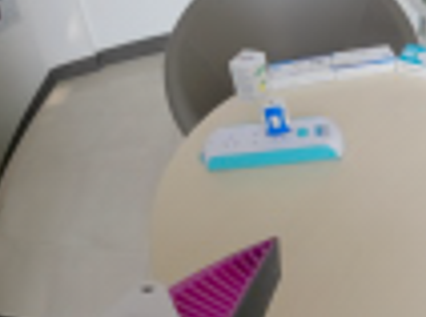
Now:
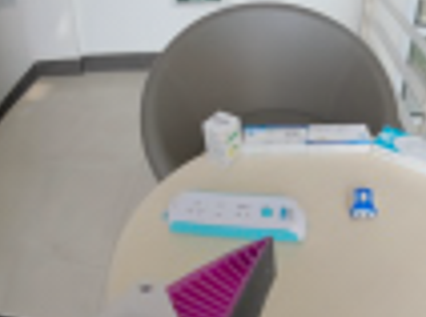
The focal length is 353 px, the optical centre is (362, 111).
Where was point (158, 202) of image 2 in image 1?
[193, 146]
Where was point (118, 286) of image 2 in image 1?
[159, 232]
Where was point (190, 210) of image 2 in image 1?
[226, 143]
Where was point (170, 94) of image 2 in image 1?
[192, 59]
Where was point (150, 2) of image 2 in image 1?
out of view
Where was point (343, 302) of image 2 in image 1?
[388, 208]
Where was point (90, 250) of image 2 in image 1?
[131, 234]
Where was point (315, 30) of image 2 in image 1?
out of view
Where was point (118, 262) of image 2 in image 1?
[157, 209]
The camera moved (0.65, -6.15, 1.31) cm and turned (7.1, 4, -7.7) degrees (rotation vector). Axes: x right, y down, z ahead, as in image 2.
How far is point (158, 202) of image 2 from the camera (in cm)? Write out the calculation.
In image 1: (193, 146)
Lens distortion: too large to triangulate
Depth by eye ≈ 44.6 cm
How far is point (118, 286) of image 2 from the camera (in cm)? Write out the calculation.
In image 1: (159, 232)
Lens distortion: too large to triangulate
Depth by eye ≈ 31.3 cm
